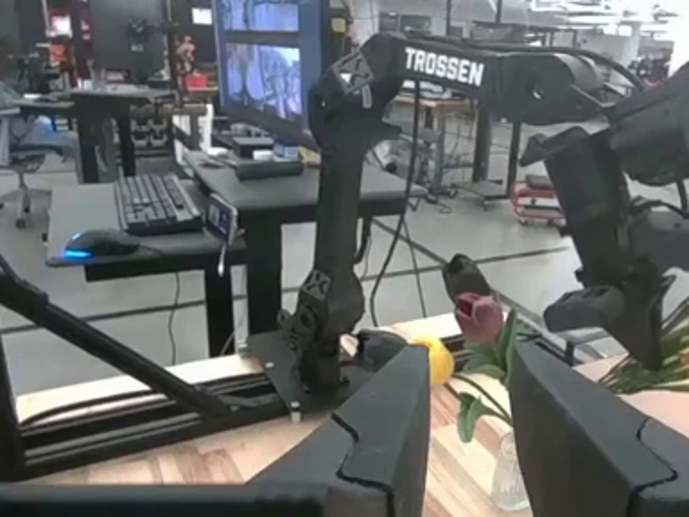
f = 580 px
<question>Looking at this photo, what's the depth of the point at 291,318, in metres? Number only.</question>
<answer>0.777</answer>
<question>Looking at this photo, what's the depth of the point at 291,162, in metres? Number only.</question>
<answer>1.470</answer>
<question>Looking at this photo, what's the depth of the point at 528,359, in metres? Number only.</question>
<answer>0.093</answer>
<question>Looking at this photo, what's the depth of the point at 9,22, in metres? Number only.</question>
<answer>3.996</answer>
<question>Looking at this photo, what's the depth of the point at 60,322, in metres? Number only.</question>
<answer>0.613</answer>
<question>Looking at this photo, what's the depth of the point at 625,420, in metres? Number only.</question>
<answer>0.070</answer>
